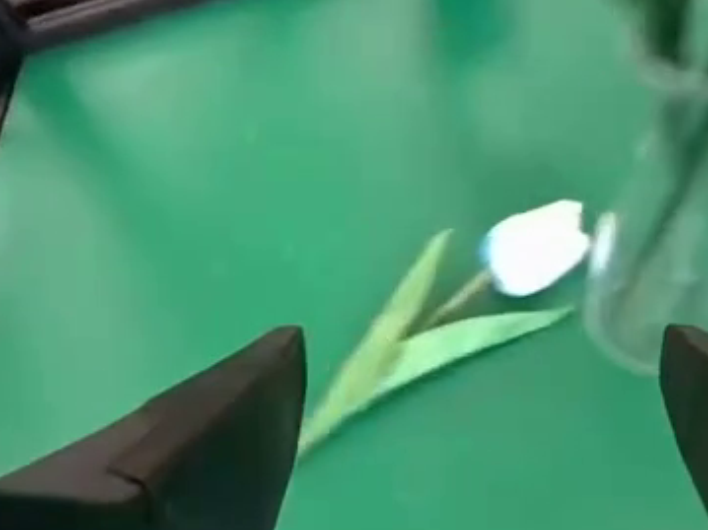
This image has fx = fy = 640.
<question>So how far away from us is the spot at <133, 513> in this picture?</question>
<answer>I'd say 5.8 cm.</answer>
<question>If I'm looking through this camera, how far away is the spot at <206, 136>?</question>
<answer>41.2 cm from the camera.</answer>
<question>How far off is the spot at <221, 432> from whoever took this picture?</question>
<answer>7.5 cm, roughly.</answer>
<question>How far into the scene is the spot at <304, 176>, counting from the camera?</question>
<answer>Its depth is about 36.6 cm.</answer>
